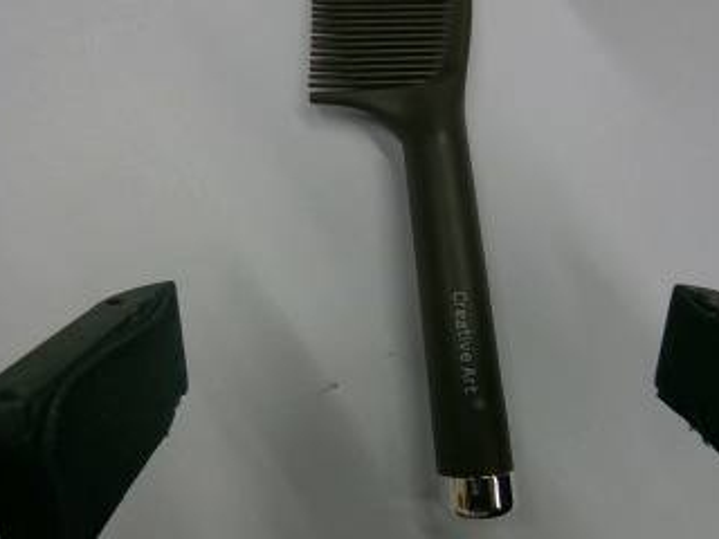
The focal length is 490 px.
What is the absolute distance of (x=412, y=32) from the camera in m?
0.15

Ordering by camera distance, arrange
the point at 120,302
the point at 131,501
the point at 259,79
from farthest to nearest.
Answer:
the point at 259,79, the point at 131,501, the point at 120,302

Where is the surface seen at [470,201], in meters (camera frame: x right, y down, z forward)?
(0.030, -0.018, 0.131)

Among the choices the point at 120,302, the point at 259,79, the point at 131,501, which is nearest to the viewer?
the point at 120,302

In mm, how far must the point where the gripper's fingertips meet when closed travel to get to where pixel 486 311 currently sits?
21

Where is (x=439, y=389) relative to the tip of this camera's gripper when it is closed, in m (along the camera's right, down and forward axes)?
(0.006, 0.023, 0.005)

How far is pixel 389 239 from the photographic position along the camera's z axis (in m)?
0.14

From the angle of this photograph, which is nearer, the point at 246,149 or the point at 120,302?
the point at 120,302

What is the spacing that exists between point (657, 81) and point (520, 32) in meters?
0.05

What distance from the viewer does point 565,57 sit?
0.530ft

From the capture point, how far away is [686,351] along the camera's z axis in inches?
3.21

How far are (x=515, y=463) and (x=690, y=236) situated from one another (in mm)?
94

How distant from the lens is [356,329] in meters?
0.14

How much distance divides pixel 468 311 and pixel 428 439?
0.133 feet

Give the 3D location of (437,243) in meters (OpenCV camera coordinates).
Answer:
(0.020, -0.007, 0.126)

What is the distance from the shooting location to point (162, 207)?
0.452 ft

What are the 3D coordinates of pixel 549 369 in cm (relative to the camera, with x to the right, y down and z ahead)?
(5.6, 3.0, 14.2)

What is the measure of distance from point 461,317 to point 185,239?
78mm

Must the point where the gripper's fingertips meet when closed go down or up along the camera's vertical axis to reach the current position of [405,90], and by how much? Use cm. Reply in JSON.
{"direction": "up", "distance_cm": 5.7}

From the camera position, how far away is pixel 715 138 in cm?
16.3

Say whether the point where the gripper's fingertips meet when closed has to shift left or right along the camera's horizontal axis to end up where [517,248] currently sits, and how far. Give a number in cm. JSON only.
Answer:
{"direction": "right", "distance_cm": 3.5}

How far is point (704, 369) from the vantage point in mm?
78

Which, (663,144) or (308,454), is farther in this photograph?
(663,144)

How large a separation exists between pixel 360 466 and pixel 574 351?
0.07 meters

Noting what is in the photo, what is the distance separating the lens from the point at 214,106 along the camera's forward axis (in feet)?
0.47

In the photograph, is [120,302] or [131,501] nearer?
[120,302]

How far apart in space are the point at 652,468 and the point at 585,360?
0.04 metres
